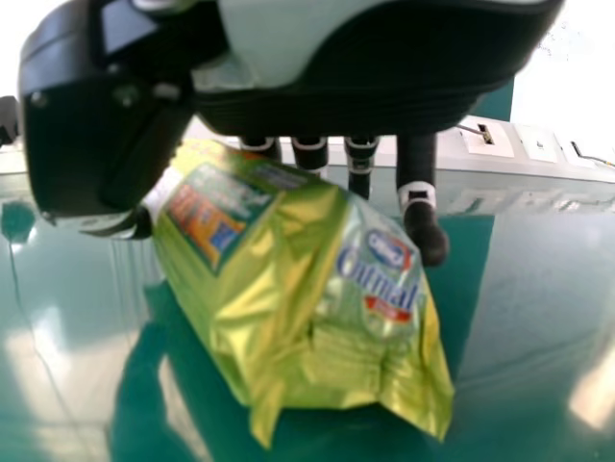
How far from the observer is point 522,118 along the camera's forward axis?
0.757 m

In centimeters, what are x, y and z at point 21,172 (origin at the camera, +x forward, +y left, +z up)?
(38.5, 42.0, 8.1)

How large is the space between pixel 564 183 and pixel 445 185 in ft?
1.087

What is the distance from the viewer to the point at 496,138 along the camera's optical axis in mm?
646

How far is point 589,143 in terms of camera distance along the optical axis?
30.35 inches

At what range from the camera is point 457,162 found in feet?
1.943

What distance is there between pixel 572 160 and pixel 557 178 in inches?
3.61

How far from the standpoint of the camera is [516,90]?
733 millimetres

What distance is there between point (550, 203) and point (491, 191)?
109mm

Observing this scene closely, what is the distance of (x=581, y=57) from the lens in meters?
0.758

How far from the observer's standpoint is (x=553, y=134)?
2.403 ft

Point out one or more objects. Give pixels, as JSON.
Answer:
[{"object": "biscuit packet", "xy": [289, 319]}]

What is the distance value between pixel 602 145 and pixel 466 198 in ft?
2.128

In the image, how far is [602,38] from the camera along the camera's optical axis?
75.3 centimetres

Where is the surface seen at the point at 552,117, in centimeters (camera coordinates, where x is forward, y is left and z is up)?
(78.3, -56.1, 28.5)
